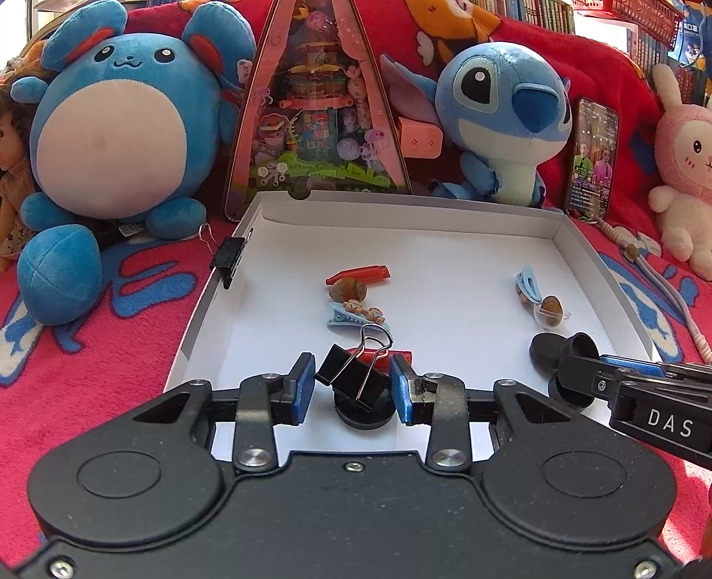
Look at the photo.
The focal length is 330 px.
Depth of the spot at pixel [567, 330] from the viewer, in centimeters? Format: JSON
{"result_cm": 21.4}
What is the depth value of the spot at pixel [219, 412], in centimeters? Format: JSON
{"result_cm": 8.8}
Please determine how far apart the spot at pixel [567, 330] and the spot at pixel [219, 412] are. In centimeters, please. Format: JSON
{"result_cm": 23.9}
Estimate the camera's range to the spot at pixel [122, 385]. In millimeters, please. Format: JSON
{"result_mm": 160}
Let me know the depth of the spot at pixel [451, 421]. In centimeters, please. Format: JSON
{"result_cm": 7.4}
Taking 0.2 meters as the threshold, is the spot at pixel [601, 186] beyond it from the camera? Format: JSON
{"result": true}
